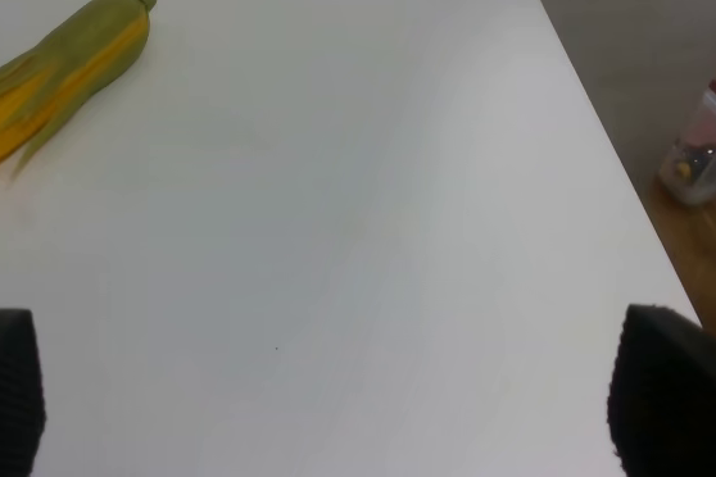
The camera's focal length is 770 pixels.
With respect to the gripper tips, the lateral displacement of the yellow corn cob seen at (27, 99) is 177 mm left.
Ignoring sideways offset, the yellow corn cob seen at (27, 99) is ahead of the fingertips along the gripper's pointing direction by 363 mm.
